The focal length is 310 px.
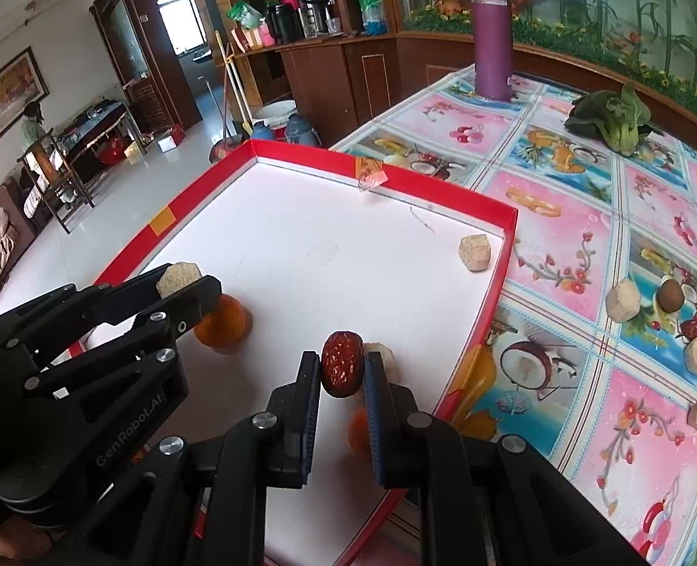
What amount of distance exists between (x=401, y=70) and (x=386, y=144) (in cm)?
123.1

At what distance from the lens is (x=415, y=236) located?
0.720 feet

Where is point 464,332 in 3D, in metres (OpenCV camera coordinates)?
(0.068, 0.029, 0.171)

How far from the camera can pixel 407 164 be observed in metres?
0.29

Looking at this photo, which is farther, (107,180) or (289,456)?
(107,180)

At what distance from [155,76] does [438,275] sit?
3.84m

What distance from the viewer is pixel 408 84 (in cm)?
122.8

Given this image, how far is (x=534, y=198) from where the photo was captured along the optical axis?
23.6 cm

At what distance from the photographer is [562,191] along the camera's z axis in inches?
9.28

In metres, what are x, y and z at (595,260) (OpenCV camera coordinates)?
(0.193, -0.017, 0.186)

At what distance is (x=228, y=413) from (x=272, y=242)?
0.13 meters

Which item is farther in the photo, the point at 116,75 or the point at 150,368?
the point at 116,75

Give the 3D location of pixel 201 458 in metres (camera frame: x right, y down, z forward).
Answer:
(-0.039, 0.047, 0.066)

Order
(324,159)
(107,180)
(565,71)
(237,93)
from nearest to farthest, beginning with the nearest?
(324,159) → (565,71) → (237,93) → (107,180)

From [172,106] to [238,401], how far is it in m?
3.73

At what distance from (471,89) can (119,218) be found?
8.152 ft

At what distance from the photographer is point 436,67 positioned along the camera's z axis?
1.07 meters

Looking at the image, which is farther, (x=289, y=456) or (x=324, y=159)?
(x=324, y=159)

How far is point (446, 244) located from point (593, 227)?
14.4cm

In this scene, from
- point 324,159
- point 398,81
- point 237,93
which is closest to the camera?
point 324,159

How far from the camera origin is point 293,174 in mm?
282

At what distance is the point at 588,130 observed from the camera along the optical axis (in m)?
0.28

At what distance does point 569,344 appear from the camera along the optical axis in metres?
0.15
